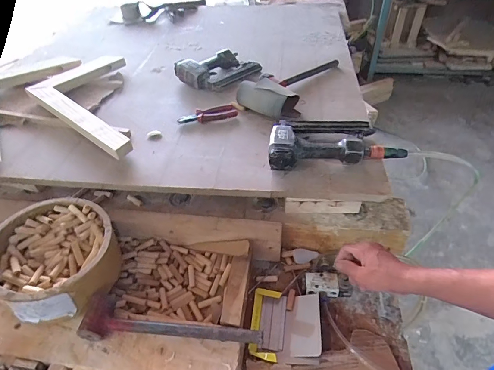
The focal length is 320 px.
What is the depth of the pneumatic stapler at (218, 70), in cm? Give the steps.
Edge pixels: (180, 81), (257, 62)
True size across the view ≈ 24.9 cm
Size in the image = √((257 - 180)² + (81 - 62)²) = 79 px
Distance from the camera = focal length × true size / size in the image = 320 × 24.9 / 79 = 100.9 cm
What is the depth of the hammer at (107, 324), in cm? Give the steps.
Edge pixels: (77, 330), (262, 333)
True size across the view ≈ 31.7 cm
Size in the image = √((262 - 77)² + (333 - 330)²) = 185 px
Distance from the camera = focal length × true size / size in the image = 320 × 31.7 / 185 = 54.8 cm
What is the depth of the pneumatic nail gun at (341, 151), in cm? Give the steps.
Edge pixels: (268, 150), (407, 151)
True size across the view ≈ 31.4 cm
Size in the image = √((407 - 268)² + (151 - 150)²) = 139 px
Distance from the camera = focal length × true size / size in the image = 320 × 31.4 / 139 = 72.3 cm
